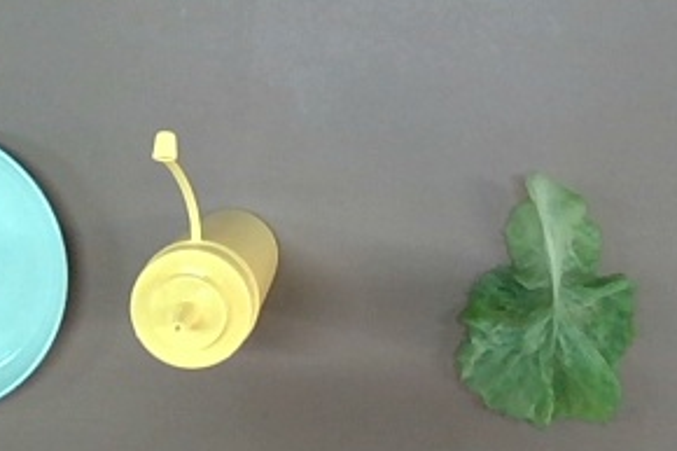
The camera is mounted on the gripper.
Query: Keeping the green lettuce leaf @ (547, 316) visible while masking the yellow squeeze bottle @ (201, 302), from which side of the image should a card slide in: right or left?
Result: left
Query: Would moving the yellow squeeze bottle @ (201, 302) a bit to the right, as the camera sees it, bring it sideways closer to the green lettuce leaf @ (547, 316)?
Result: yes
